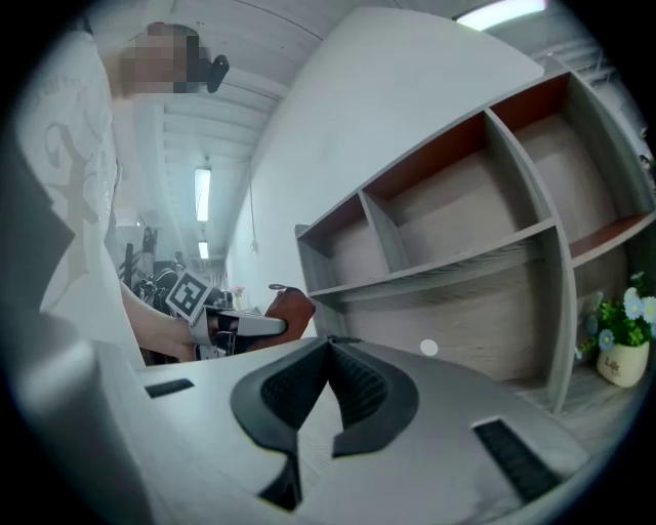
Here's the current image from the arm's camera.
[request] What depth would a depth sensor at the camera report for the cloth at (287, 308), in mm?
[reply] 253 mm.
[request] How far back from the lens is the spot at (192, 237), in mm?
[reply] Close to 2901 mm.
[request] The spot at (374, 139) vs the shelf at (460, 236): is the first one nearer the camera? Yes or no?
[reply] No.
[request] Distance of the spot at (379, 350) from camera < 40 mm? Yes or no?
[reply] No.
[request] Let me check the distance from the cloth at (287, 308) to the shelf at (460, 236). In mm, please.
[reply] Straight line: 405 mm.
